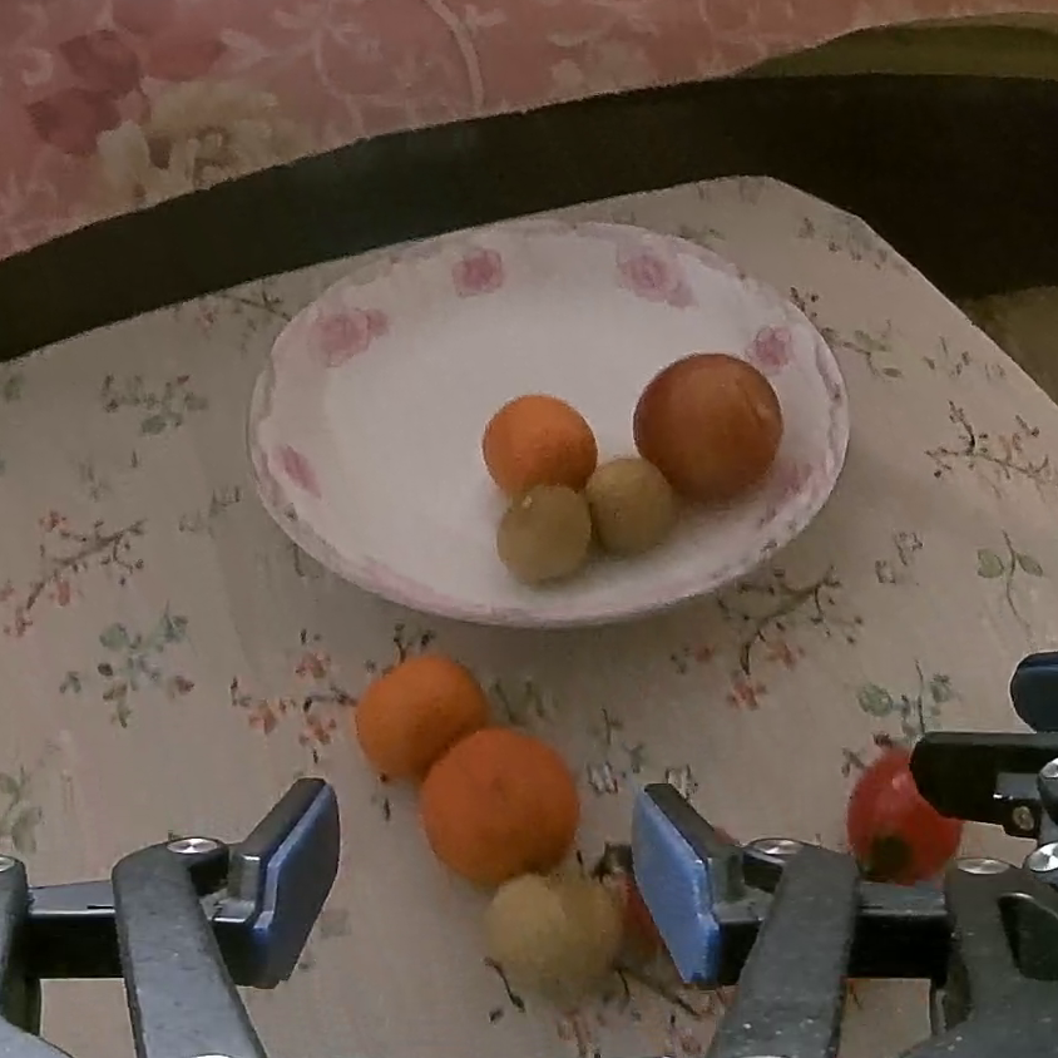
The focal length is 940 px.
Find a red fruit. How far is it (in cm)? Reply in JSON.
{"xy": [901, 840], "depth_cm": 19.1}
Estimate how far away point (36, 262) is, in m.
0.332
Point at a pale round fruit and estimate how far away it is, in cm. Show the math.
Position in the image: (545, 529)
Edge pixels: (544, 485), (544, 583)
Size in pixels = 583 − 485 = 98 px
Physical size ≈ 2.6 cm
Distance from the camera = focal length × physical size / size in pixels = 940 × 2.6 / 98 = 24.9 cm
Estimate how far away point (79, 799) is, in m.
0.234
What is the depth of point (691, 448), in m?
0.256
